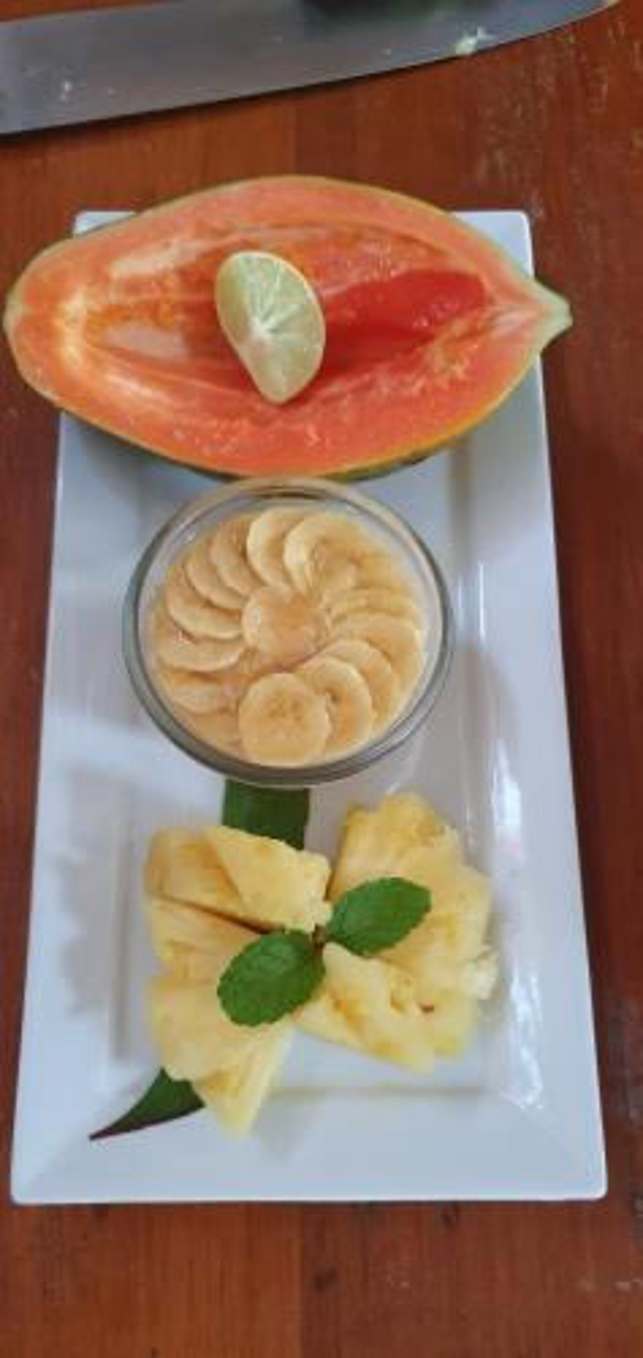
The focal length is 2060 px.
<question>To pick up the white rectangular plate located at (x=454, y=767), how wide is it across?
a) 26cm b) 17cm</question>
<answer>b</answer>
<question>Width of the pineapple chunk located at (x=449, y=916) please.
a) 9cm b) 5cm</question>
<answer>b</answer>
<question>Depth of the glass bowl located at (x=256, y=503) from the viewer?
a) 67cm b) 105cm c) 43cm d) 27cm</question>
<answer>a</answer>
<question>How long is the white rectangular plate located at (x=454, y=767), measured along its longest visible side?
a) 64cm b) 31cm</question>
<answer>b</answer>
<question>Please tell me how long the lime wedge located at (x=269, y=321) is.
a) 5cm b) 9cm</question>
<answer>a</answer>
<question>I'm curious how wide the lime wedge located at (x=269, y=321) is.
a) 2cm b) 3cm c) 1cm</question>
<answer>b</answer>
